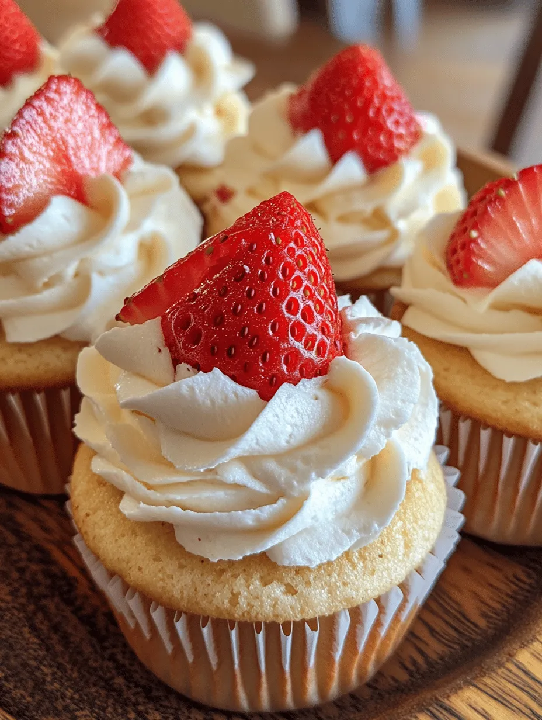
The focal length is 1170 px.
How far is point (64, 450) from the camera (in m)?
0.268
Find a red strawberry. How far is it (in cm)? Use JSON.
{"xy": [251, 300], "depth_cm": 19.6}
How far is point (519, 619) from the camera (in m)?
0.238
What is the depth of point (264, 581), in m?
0.204
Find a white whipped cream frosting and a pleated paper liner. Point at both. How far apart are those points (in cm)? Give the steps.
White whipped cream frosting: pixel (262, 446), depth ≈ 19.8 cm
Pleated paper liner: pixel (275, 646), depth ≈ 21.1 cm
Offset in the image plane ≈ 3.7 cm
Depth offset = 21.1 - 19.8 = 1.3 cm
Straight-line distance = √(offset in the image plane² + depth offset²) = √(3.7² + 1.3²) = 3.9 cm
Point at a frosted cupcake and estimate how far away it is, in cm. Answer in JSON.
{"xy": [259, 474], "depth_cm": 20.0}
